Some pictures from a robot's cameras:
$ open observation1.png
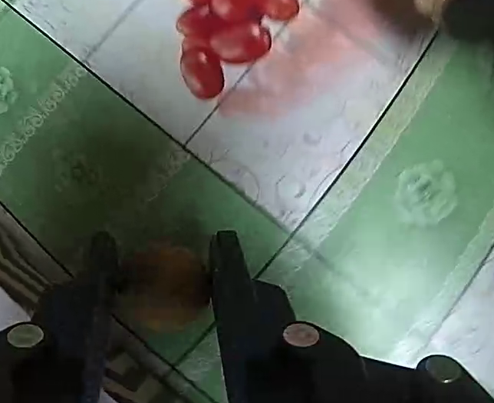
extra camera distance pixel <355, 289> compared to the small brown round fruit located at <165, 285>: 1.1 inches.
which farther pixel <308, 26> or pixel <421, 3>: Pixel <308, 26>.
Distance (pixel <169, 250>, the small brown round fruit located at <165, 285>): 0.4 inches.
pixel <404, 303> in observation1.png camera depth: 5.9 inches.
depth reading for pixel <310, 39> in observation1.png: 6.2 inches.
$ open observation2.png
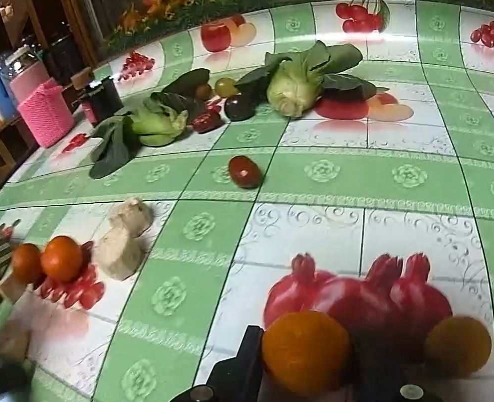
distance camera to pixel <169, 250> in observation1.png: 5.1 inches.
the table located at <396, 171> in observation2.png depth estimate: 7.3 inches.
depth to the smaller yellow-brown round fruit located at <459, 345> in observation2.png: 3.2 inches.
